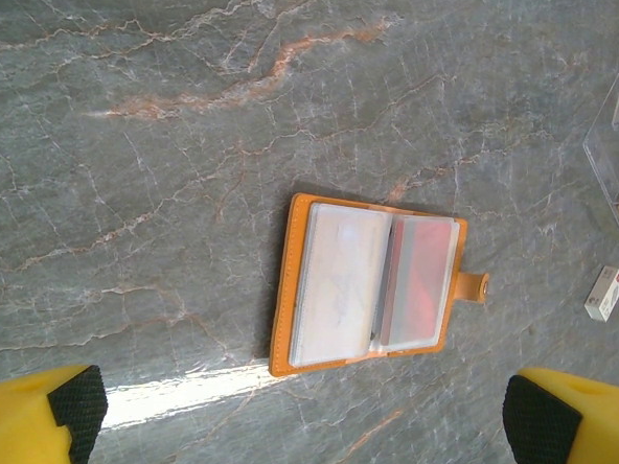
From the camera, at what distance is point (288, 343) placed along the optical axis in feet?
0.76

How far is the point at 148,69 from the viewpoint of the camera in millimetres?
182

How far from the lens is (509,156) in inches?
13.44

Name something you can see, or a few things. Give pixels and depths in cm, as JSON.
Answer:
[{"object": "reddish credit card", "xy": [421, 281], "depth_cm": 28.9}]

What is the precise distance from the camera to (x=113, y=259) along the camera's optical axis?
7.32 inches

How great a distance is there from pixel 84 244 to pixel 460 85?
0.861ft

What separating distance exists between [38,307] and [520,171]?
356mm

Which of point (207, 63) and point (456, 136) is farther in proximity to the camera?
point (456, 136)

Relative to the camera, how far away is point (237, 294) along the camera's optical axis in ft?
0.73

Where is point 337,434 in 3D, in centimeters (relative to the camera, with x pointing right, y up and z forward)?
(1.9, -14.0, 28.2)

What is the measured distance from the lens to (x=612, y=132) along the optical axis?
430 millimetres

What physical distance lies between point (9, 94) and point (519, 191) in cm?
35.9

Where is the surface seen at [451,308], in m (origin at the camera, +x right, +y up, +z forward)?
(0.113, -0.061, 0.329)

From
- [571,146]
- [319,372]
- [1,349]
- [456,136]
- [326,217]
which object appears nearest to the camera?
[1,349]

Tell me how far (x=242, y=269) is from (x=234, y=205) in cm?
3.5

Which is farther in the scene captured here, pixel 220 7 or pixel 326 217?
pixel 326 217

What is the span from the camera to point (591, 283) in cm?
46.4

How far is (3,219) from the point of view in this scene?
0.16 meters
